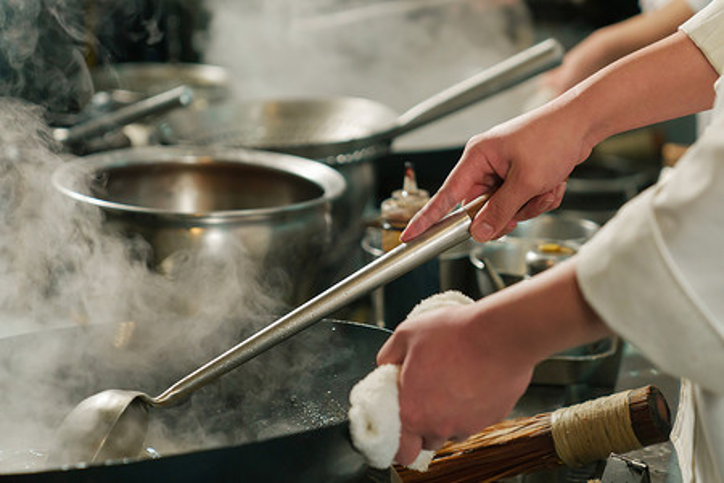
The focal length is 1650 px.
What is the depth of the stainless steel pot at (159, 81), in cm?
251.1
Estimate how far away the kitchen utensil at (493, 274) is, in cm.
143.5
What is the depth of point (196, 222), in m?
1.449
